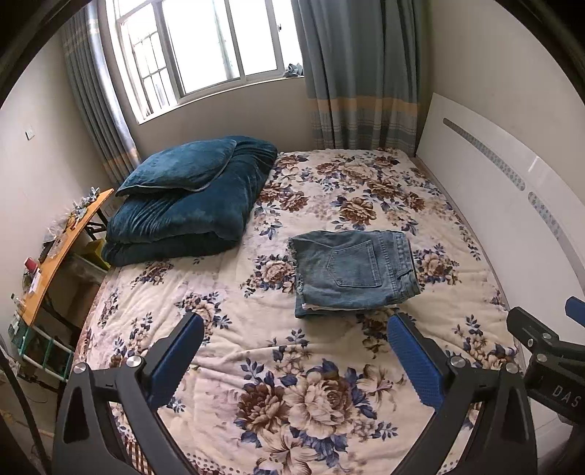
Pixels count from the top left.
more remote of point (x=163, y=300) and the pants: Point (x=163, y=300)
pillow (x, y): (x=179, y=166)
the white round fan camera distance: No white round fan in view
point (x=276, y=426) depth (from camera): 0.46 m
